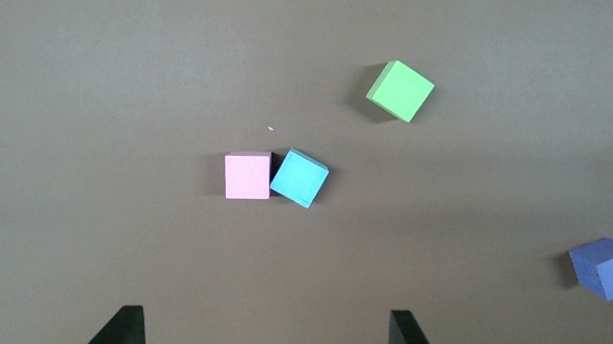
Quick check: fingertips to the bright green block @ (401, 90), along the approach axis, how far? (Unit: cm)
40.0 centimetres.

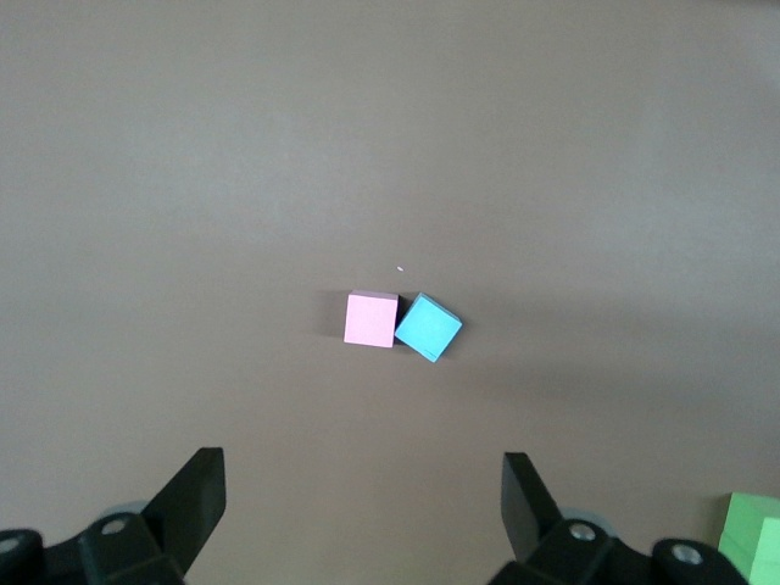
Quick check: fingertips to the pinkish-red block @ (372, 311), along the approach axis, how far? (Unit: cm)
41.3 centimetres.

